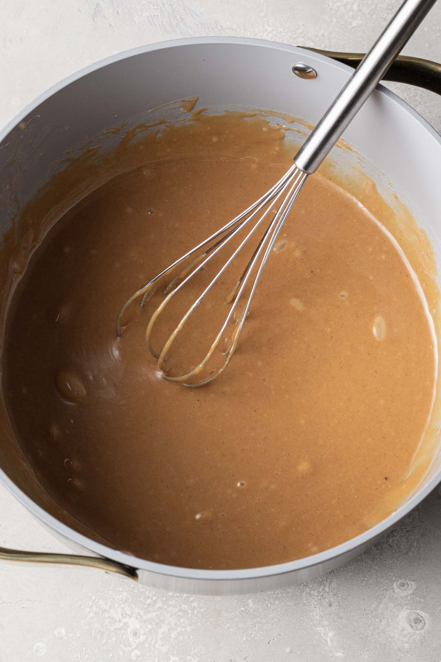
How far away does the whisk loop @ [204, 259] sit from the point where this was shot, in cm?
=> 55.0cm
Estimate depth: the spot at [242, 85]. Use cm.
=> 53.3cm
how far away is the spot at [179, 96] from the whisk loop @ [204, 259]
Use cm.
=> 8.8cm
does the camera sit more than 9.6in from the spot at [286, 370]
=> Yes
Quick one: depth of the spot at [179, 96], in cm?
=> 53.8cm
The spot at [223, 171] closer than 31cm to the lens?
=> No
